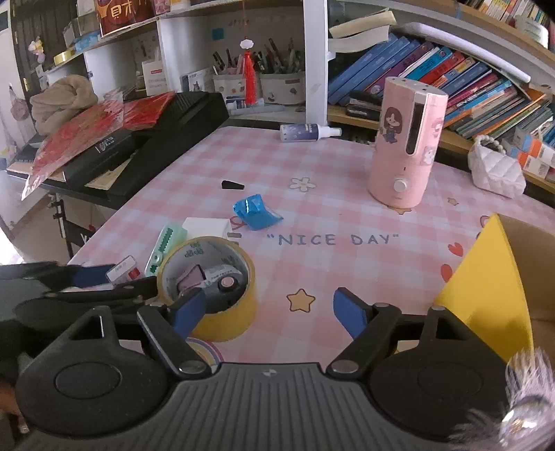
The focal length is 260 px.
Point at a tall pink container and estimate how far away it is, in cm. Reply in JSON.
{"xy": [413, 107], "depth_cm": 22.9}
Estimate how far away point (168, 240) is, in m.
0.251
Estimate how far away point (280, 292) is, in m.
0.245
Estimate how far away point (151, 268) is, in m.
0.245
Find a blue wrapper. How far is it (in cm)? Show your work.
Location: (251, 209)
Opposite edges: (242, 199), (269, 226)
Span in the image = √((269 − 242)² + (226 − 199)²) = 38 px
True span ≈ 4.5 cm
Depth = focal length × true span ÷ span in the image = 260 × 4.5 ÷ 38 = 30.8 cm
